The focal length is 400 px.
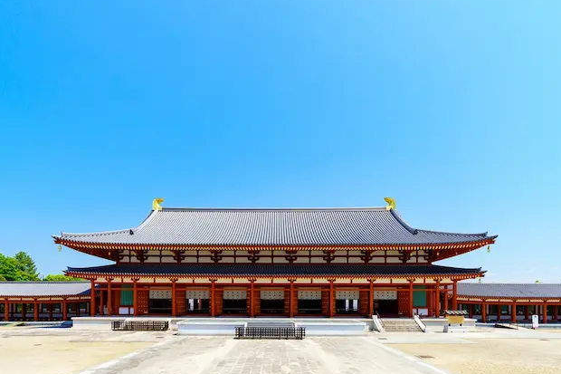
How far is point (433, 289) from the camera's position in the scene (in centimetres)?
3245

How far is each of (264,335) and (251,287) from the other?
679cm

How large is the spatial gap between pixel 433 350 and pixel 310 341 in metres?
6.89

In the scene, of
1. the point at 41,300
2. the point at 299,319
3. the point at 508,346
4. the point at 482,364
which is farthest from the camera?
the point at 41,300

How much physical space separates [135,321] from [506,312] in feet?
122

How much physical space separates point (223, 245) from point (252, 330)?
8.36m

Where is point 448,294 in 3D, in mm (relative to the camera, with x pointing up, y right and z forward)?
(-10770, 16659, 39989)

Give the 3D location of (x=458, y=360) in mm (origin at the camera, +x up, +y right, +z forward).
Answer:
(-8275, 8425, 19176)

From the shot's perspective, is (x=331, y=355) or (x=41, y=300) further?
(x=41, y=300)

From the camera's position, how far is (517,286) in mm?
44274

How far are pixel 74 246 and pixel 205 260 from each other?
419 inches

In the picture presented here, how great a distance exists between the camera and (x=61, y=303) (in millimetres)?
38602

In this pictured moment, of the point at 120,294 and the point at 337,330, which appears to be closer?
the point at 337,330

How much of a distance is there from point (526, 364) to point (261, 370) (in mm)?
12499

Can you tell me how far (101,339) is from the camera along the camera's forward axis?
24.9 meters

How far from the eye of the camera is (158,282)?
32228 mm

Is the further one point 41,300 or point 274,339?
point 41,300

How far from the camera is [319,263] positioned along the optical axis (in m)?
34.1

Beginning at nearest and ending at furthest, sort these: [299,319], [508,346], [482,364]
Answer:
[482,364] → [508,346] → [299,319]

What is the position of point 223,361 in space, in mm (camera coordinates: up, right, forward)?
(-7678, -2525, 17528)

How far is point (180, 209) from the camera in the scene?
42403 mm

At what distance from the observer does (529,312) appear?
41.8 m

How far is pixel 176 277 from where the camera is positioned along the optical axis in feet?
103
